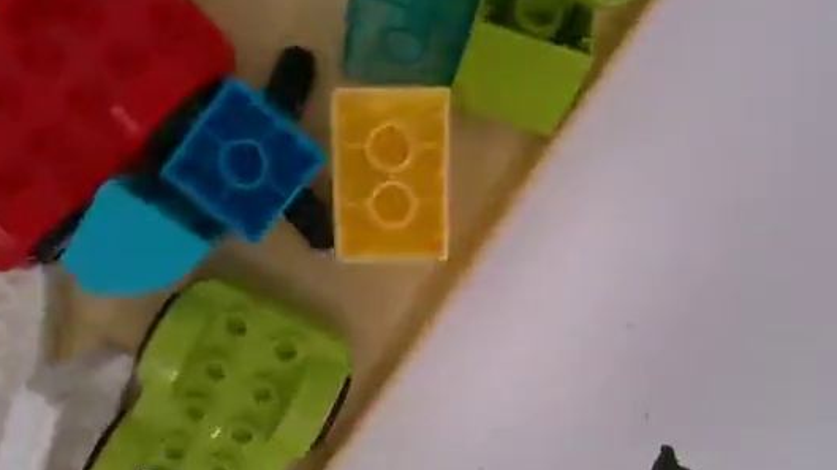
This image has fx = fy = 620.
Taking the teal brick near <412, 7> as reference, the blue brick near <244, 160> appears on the left side in the photo.
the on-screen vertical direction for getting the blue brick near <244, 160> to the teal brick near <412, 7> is up
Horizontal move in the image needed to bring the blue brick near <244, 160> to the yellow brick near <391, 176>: right.
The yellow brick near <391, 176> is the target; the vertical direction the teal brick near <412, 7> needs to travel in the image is down.
